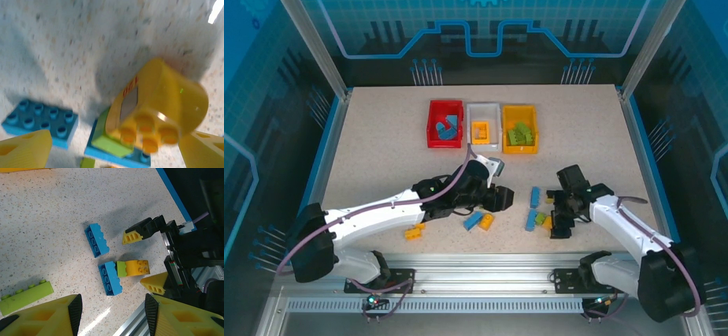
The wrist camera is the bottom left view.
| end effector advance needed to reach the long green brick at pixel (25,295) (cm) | 6.7 |
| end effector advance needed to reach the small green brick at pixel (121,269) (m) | 0.161 |
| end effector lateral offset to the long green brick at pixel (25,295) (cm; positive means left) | +12.0 |
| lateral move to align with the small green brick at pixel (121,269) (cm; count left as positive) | -1.5 |
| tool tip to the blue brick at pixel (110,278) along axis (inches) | 5.4 |
